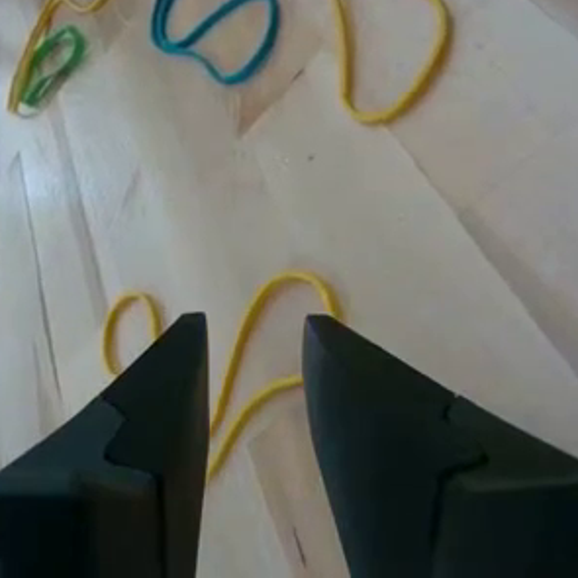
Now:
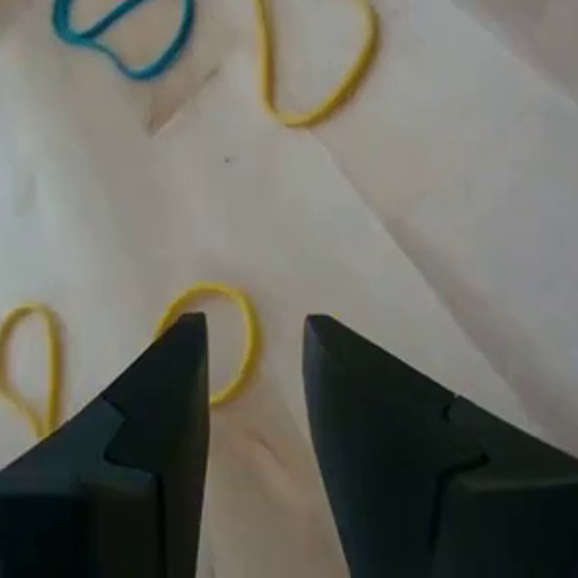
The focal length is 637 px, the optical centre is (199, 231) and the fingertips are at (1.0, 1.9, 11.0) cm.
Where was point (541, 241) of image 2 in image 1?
out of view
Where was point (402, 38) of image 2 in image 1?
[474, 34]
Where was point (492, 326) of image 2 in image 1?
[561, 314]
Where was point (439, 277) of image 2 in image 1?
[509, 266]
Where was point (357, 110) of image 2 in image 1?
[432, 106]
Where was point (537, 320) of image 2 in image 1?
out of view
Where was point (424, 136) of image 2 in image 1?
[494, 129]
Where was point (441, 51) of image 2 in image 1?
[512, 46]
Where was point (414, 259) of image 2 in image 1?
[484, 249]
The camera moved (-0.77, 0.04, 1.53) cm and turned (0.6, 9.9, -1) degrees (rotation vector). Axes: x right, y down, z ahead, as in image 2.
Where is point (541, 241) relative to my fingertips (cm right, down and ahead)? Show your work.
In image 1: out of view, so can't triangulate
Depth by eye ≈ 12.5 cm
Right of the camera = (x - centre x) · depth / focal length = (541 - 199) · 12.5 / 637 = 6.7 cm
Down from the camera = (y - centre y) · depth / focal length = (241 - 231) · 12.5 / 637 = 0.2 cm
Offset = (right, down, depth) - fingertips = (6.7, 0.2, 12.5) - (1.0, 1.9, 11.0) = (5.7, -1.7, 1.5) cm
Between the fingers? no
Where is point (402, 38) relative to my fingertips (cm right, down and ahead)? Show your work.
In image 1: (474, 34)
Lens distortion: small
Corrected for the turn = (474, 34) rotated by (-0.6, -9.9, 1) degrees = (354, 56)
Disparity in x = 354 - 402 = -48 px
Pixels from centre = 354 - 199 = 155 px
Depth = (focal length · move right - pixels from centre · move ahead) / disparity = (637 · (-0.77) - 155 · 1.53) / (-48) = (-490.49 - 237.15) / (-48) = -727.64 / (-48) = 15.2 cm
Right of the camera = (x - centre x) · depth / focal length = (402 - 199) · 15.2 / 637 = 4.8 cm
Down from the camera = (y - centre y) · depth / focal length = (38 - 231) · 15.2 / 637 = -4.6 cm
Offset = (right, down, depth) - fingertips = (4.8, -4.6, 15.2) - (1.0, 1.9, 11.0) = (3.8, -6.5, 4.2) cm
Between the fingers? no
